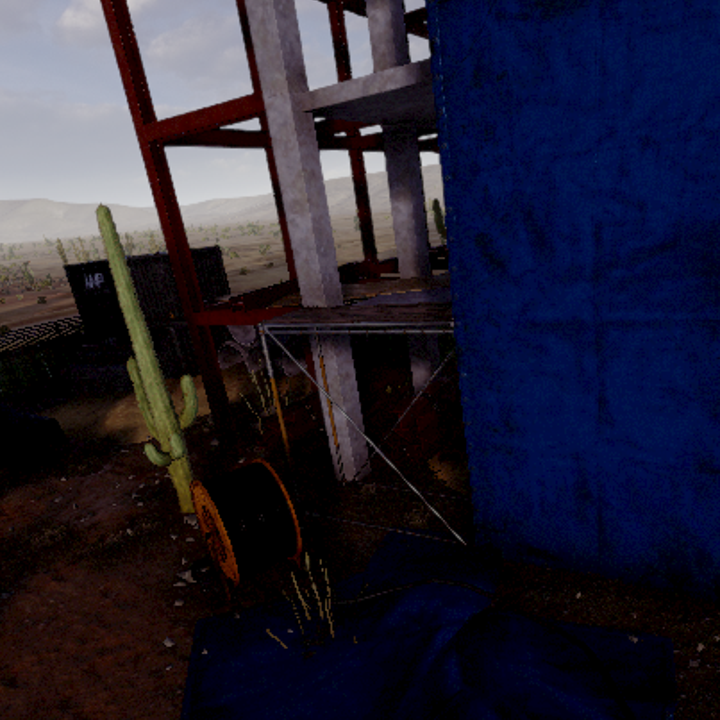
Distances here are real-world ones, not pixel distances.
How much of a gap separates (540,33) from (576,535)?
6.59 meters

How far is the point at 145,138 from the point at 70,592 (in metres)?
9.52

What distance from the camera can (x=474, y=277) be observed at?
8.13 meters

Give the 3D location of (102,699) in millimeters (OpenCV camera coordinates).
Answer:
(-3495, 4652, 7569)

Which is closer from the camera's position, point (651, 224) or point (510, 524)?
point (651, 224)

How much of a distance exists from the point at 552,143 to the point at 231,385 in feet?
54.5

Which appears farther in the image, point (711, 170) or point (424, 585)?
point (424, 585)

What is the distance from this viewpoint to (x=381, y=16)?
46.0 ft

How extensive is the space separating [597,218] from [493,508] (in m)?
4.60

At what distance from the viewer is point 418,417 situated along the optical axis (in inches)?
504

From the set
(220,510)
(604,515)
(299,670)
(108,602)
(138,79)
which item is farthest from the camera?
(138,79)

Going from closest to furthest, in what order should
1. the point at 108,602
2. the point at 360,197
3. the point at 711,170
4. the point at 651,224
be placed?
the point at 711,170 < the point at 651,224 < the point at 108,602 < the point at 360,197

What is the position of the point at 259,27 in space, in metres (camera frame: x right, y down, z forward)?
(-1.66, -5.68, 11.15)

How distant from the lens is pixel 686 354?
677 cm

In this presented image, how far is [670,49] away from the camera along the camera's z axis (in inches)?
245

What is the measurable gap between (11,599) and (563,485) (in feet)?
32.1

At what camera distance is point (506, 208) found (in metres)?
7.63

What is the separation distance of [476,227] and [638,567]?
543 centimetres

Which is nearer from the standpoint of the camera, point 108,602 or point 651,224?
point 651,224

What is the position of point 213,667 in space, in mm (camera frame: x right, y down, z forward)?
(-2062, 4365, 7771)

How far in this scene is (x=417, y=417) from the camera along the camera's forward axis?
12.8 metres

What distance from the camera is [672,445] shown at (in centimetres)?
711

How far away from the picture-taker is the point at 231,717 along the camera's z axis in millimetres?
6817
